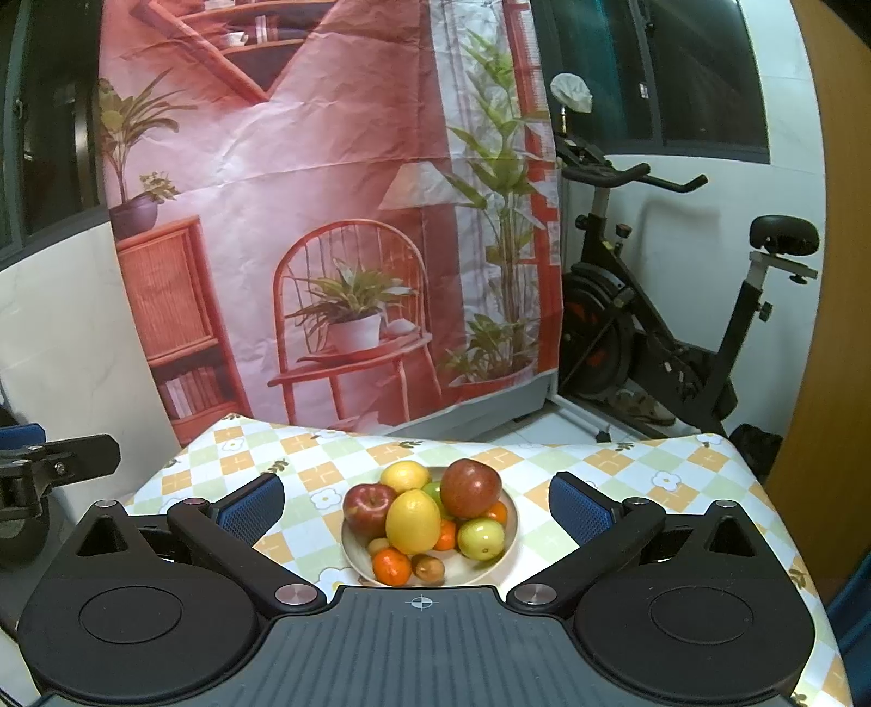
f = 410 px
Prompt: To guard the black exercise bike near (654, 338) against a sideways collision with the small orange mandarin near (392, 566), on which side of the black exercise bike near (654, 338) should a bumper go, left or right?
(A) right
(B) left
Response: B

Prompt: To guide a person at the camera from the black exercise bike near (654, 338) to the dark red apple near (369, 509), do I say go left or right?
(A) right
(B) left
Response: B

